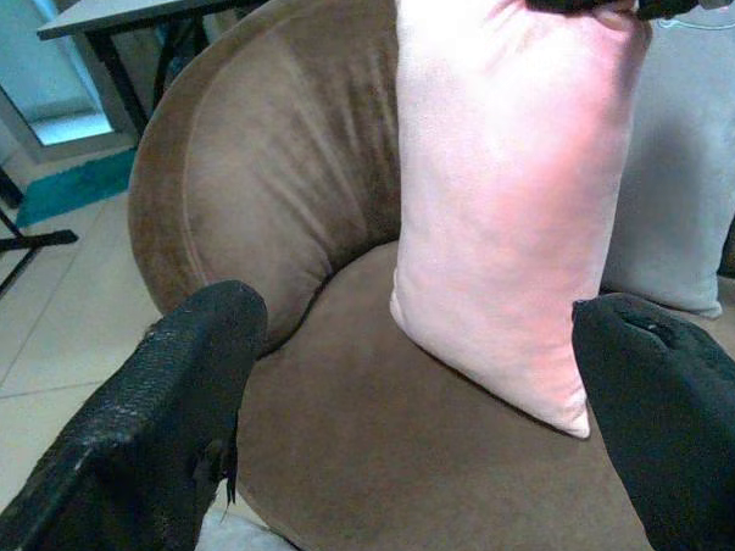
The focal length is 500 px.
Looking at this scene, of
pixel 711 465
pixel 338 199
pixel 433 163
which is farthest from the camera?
pixel 338 199

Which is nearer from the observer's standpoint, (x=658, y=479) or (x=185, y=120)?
(x=658, y=479)

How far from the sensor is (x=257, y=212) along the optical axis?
24.81 inches

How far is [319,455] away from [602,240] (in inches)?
14.38

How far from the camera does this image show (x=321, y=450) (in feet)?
1.817

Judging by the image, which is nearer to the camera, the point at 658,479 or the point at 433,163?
the point at 658,479

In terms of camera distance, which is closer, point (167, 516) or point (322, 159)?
point (167, 516)

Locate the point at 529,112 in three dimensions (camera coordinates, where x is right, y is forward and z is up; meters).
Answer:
(0.125, 0.378, 0.125)

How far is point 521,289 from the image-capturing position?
444 mm

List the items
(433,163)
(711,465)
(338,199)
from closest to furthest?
(711,465), (433,163), (338,199)

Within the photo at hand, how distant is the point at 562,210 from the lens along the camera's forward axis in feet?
1.307

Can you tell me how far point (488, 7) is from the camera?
1.282ft

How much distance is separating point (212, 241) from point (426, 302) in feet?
0.848

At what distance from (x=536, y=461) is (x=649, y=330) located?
46.7 cm

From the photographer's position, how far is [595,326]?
0.092 metres

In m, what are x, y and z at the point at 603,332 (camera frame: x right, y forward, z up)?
(0.043, 0.088, -0.010)

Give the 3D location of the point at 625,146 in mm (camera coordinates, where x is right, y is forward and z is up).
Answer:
(202, 382, 100)

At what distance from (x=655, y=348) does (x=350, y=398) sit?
531 millimetres

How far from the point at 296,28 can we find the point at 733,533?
0.728 metres

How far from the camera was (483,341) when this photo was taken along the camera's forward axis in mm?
490

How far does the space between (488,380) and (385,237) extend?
349 millimetres

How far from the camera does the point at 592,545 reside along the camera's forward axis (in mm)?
445

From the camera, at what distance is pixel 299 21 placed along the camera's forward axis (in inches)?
26.61
